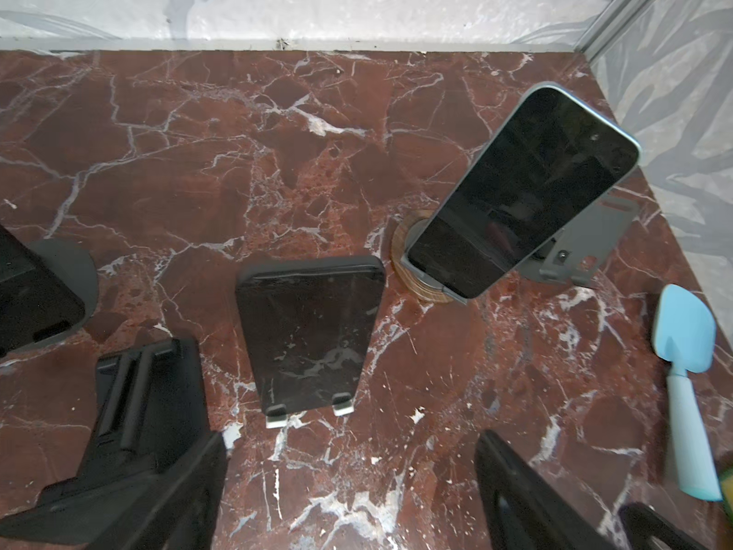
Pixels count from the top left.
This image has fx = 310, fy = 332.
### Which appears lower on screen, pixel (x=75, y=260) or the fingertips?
the fingertips

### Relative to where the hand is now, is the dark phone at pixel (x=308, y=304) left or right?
left

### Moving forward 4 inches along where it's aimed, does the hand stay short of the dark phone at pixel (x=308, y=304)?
no

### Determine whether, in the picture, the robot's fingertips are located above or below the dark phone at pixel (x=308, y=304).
below

